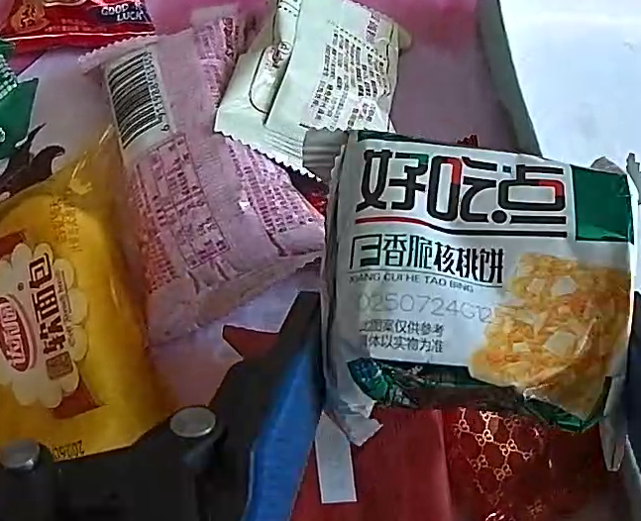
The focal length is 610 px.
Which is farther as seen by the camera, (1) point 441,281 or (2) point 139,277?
(2) point 139,277

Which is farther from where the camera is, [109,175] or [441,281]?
[109,175]

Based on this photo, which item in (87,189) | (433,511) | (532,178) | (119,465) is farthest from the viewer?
(87,189)

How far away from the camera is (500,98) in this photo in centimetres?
19.4

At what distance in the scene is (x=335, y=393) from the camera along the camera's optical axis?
0.11 m

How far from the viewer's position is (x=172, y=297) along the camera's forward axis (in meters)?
0.17

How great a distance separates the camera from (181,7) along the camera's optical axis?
23.3cm

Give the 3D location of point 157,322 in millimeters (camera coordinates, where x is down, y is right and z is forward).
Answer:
(18, -47, 169)

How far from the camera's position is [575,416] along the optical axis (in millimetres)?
97

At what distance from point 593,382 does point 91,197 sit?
0.435 ft

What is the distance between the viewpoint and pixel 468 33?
0.750ft

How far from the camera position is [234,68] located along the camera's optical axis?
175 mm

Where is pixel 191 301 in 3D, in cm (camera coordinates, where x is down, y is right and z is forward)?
(1.2, -3.6, 16.9)

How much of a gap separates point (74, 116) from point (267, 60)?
0.280 feet

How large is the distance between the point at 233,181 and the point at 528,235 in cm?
8.5

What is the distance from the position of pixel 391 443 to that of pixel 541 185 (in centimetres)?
7.0

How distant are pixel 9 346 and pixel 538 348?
127 millimetres

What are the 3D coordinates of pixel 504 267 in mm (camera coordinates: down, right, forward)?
(2, 32, 105)

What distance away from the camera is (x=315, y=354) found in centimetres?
11.1

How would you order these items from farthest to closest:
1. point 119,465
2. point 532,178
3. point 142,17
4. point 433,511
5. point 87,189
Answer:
point 142,17
point 87,189
point 433,511
point 532,178
point 119,465

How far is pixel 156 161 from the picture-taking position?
0.17 metres

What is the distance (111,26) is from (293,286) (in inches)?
5.09
